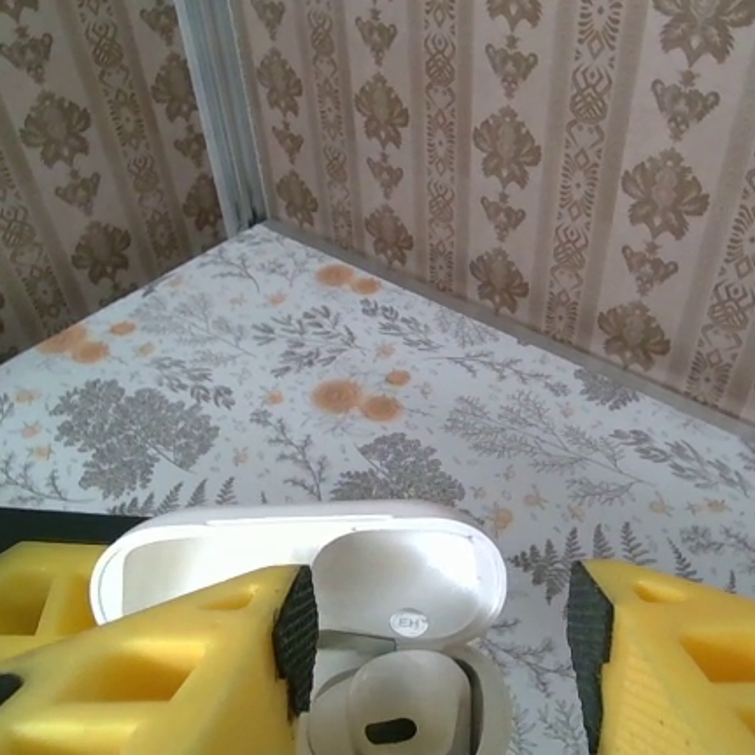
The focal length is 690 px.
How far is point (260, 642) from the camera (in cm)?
7.0
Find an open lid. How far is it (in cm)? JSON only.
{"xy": [398, 571], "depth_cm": 9.9}
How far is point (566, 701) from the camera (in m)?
0.384
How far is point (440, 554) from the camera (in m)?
0.099
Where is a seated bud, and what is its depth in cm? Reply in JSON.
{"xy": [398, 705], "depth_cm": 9.8}
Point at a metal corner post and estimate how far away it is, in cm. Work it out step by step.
Pixel: (212, 72)
Edge pixels: (191, 75), (242, 65)
Span in the image = sqrt((242 - 191)^2 + (75 - 65)^2) = 52 px
Physical span ≈ 5.6 cm
Depth = focal length * physical span / span in the image = 690 * 5.6 / 52 = 74.3 cm
